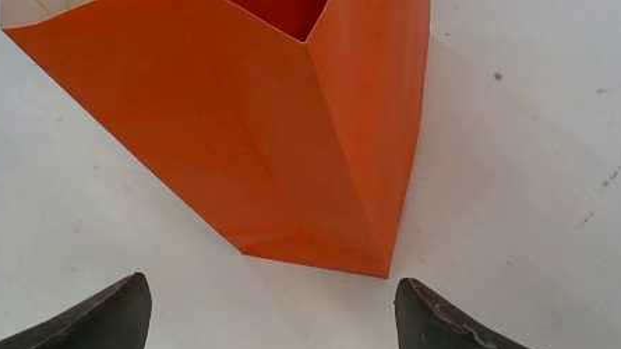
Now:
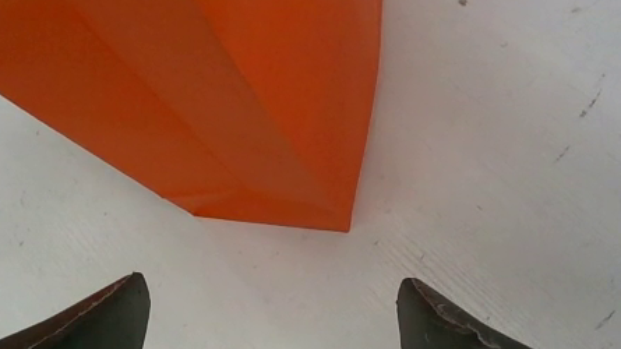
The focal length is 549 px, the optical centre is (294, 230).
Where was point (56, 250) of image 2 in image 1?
[106, 277]
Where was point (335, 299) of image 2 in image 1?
[371, 340]
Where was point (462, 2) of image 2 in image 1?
[497, 76]
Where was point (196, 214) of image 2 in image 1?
[244, 252]
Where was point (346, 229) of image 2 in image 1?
[385, 276]
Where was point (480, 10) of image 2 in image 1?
[514, 85]
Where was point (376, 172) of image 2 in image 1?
[413, 224]
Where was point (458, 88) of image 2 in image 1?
[492, 153]
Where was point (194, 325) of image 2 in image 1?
out of view
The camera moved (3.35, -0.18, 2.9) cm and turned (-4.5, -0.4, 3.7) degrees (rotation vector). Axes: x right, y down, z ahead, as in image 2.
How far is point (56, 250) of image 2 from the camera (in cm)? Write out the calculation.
Same point in image 1: (106, 277)
Lens distortion: small
With the camera's turn undone = (106, 277) rotated by (4.5, 0.4, -3.7) degrees = (113, 246)
Disparity in x = 113 - 56 = 57 px
Pixels from centre = 113 - 294 = -181 px
Depth = (focal length * move right - pixels from centre * move ahead) / disparity = (549 * 3.35 - (-181) * 2.9) / 57 = (1839.15 - (-524.9)) / 57 = 2364.05 / 57 = 41.5 cm
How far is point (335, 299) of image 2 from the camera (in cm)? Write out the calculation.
Same point in image 1: (371, 340)
Lens distortion: small
With the camera's turn undone = (371, 340) rotated by (4.5, 0.4, -3.7) degrees = (379, 291)
Disparity in x = 379 - 335 = 44 px
Pixels from centre = 379 - 294 = 85 px
Depth = (focal length * move right - pixels from centre * move ahead) / disparity = (549 * 3.35 - 85 * 2.9) / 44 = (1839.15 - 246.5) / 44 = 1592.65 / 44 = 36.2 cm
